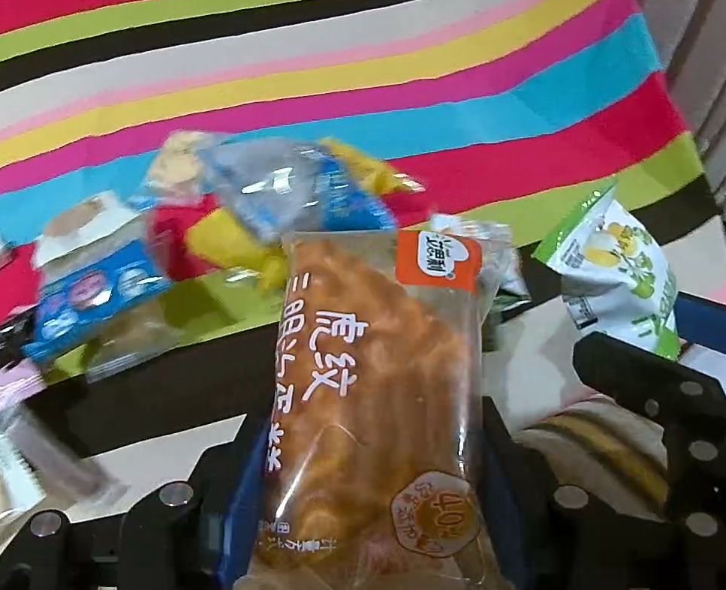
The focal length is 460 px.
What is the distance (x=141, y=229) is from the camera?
0.220 m

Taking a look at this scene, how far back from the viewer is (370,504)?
94 mm

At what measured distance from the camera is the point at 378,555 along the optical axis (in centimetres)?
9.0

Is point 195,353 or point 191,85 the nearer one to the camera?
point 195,353

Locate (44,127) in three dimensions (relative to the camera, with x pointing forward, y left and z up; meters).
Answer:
(0.317, 0.284, 0.146)

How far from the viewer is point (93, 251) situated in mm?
210

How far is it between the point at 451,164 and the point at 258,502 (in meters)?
0.310

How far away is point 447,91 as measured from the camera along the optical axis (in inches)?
16.20

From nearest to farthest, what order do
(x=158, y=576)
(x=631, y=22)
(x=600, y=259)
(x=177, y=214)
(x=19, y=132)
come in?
(x=158, y=576) → (x=600, y=259) → (x=177, y=214) → (x=19, y=132) → (x=631, y=22)

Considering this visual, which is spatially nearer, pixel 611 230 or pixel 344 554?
pixel 344 554

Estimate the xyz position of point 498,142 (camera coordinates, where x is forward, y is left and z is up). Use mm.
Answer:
(376, -119, 134)

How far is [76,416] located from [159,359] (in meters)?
0.055

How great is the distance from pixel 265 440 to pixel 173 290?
169 millimetres

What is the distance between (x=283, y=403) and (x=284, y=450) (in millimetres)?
11

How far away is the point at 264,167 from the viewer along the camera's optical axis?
20.8cm

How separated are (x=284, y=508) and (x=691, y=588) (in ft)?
0.273

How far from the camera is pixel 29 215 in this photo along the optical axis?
0.262 metres

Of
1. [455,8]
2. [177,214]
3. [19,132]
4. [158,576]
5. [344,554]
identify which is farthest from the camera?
[455,8]

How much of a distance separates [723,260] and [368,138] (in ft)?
1.135

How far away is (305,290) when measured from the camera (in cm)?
12.4

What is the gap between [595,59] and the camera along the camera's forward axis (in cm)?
38.1

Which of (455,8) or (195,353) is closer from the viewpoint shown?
(195,353)

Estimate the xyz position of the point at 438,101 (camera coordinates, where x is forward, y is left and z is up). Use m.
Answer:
(0.401, -0.071, 0.182)
